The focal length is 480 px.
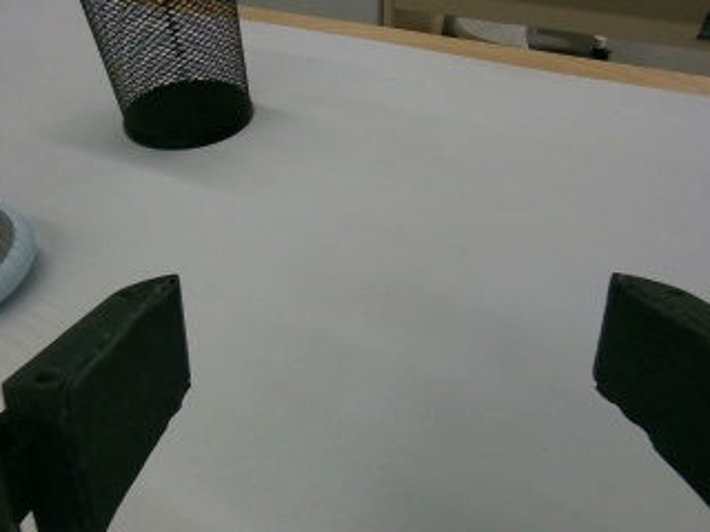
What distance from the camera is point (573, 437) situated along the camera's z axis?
15.6cm

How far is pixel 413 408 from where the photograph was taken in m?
0.163

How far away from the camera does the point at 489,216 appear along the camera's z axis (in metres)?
0.239

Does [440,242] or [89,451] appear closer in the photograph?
[89,451]

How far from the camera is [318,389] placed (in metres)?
0.169

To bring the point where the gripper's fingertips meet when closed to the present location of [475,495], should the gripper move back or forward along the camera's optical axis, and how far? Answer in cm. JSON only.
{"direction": "forward", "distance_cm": 3.1}

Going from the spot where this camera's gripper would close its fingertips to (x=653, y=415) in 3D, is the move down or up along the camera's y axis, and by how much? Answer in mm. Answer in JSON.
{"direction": "down", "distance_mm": 20}

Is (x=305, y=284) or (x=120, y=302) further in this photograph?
(x=305, y=284)

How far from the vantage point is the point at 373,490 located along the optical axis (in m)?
0.144

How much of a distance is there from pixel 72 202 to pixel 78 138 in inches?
2.75

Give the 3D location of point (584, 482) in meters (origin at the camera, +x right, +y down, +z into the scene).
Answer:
(0.069, 0.066, 0.146)

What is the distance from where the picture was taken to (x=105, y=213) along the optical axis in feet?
0.789

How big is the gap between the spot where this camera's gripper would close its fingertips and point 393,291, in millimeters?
91

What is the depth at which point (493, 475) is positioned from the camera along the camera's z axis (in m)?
0.147

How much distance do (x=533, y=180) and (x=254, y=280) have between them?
0.158 metres

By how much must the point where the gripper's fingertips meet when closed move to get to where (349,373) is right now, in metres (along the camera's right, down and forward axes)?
(-0.010, 0.032, 0.062)

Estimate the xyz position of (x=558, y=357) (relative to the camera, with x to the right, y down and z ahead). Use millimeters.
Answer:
(75, 34, 178)

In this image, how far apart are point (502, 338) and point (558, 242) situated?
0.067 m

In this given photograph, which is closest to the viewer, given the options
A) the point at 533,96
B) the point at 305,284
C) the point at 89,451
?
the point at 89,451

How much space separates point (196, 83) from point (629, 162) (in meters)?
0.246

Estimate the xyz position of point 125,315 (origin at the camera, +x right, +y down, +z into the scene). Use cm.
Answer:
(-3.6, 0.8, 7.6)

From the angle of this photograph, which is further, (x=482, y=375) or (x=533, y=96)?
(x=533, y=96)

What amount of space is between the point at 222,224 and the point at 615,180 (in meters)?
0.208

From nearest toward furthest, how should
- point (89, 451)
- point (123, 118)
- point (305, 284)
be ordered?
point (89, 451) < point (305, 284) < point (123, 118)

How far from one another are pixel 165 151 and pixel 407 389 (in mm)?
205

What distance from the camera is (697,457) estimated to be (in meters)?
0.076

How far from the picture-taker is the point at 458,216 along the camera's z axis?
239 millimetres
